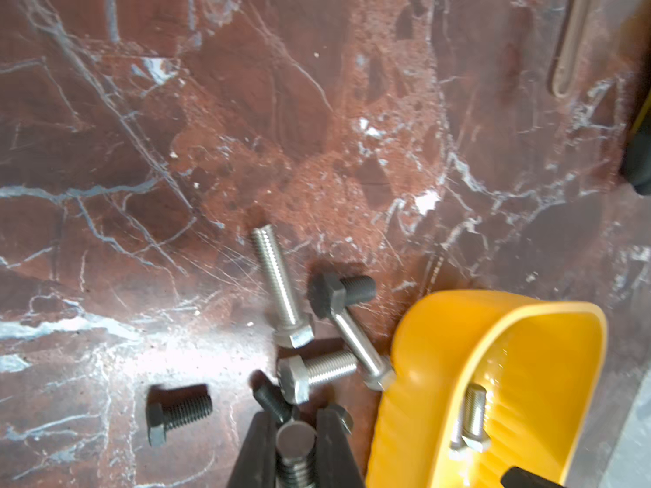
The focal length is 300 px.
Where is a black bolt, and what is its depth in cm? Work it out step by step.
Position in the image: (192, 410)
Edge pixels: (148, 426), (208, 415)
Apparent size = sqrt((208 - 148)^2 + (426 - 415)^2) = 61 px
Actual size ≈ 3.0 cm
Distance from the camera = focal length * actual size / apparent size = 300 * 3.0 / 61 = 14.8 cm
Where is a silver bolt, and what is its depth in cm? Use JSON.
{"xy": [475, 435], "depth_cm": 25.7}
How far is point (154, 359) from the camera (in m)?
0.15
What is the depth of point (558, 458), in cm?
23.9
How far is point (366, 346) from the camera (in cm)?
19.3
